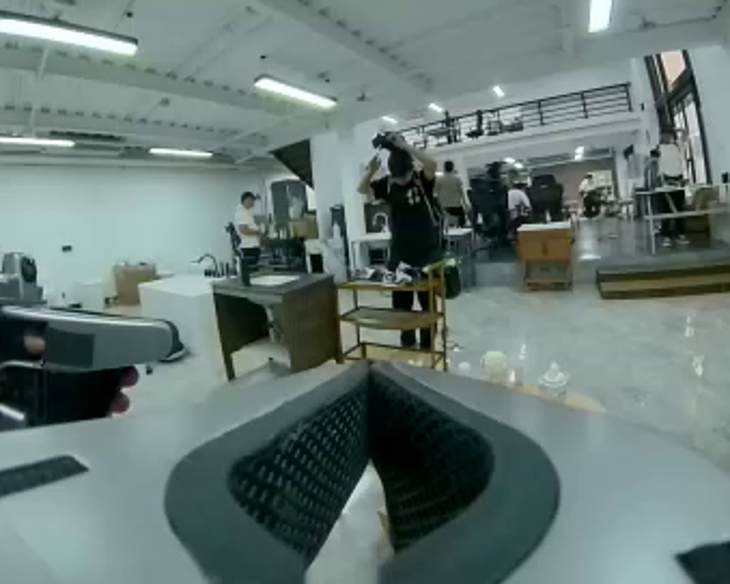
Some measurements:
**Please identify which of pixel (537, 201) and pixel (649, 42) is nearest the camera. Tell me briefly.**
Of the two, pixel (537, 201) and pixel (649, 42), the one nearest the camera is pixel (649, 42).

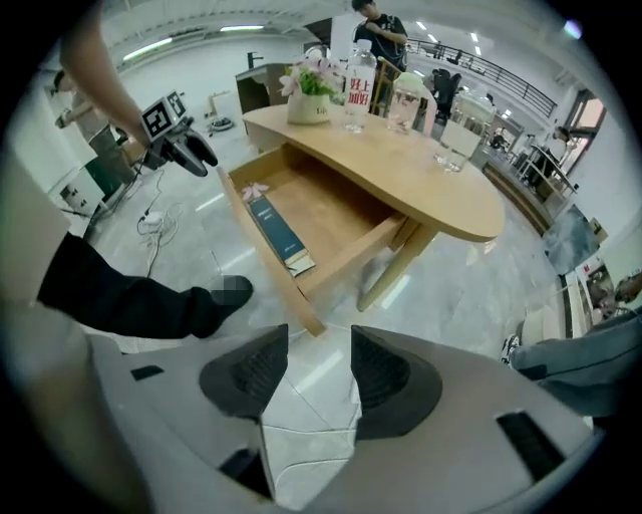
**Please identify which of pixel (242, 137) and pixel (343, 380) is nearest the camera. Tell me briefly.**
Of the two, pixel (242, 137) and pixel (343, 380), the one nearest the camera is pixel (343, 380).

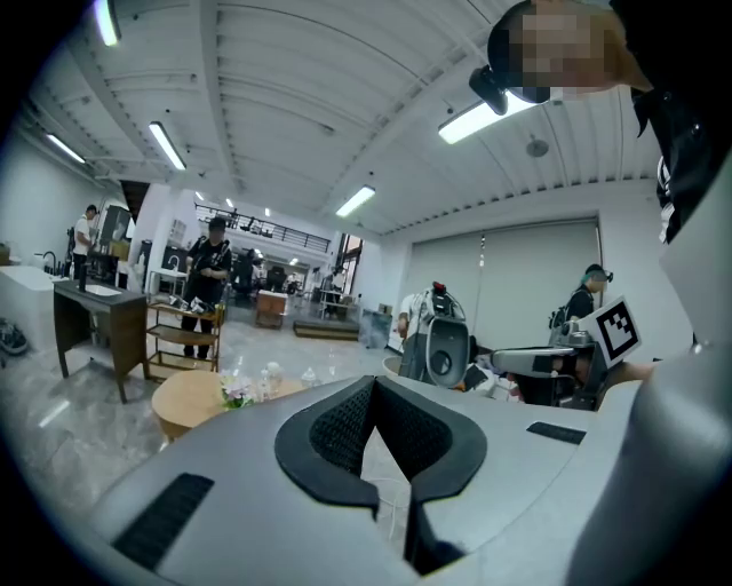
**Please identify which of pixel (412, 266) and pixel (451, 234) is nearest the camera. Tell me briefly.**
Of the two, pixel (412, 266) and pixel (451, 234), the one nearest the camera is pixel (451, 234).

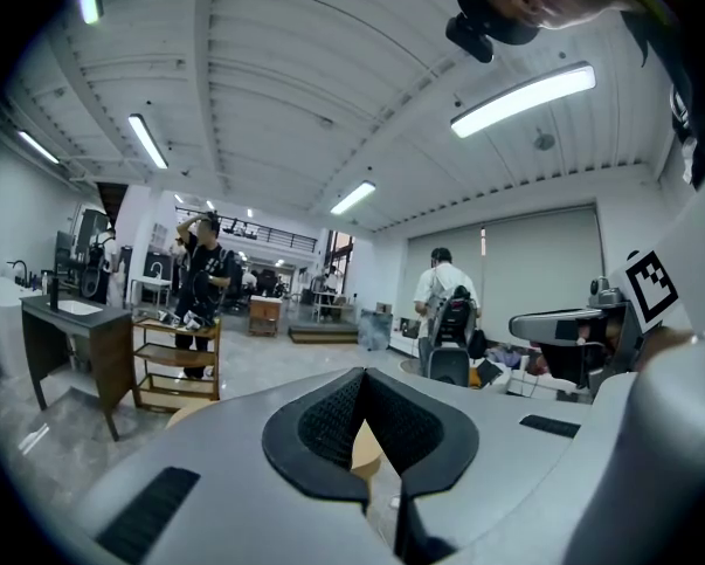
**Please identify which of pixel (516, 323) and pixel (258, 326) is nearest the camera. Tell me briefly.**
Of the two, pixel (516, 323) and pixel (258, 326), the one nearest the camera is pixel (516, 323).

